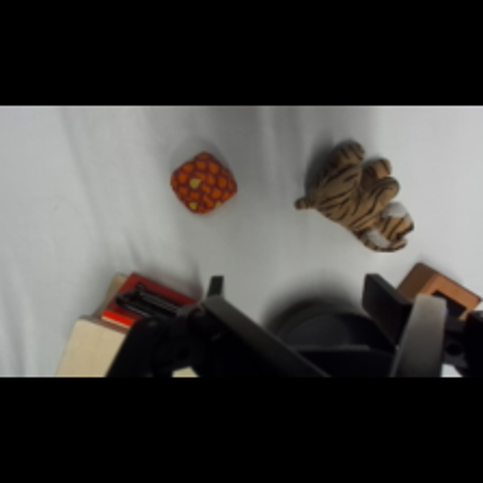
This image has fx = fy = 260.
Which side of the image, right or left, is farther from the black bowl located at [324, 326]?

left

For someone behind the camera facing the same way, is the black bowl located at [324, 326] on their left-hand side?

no

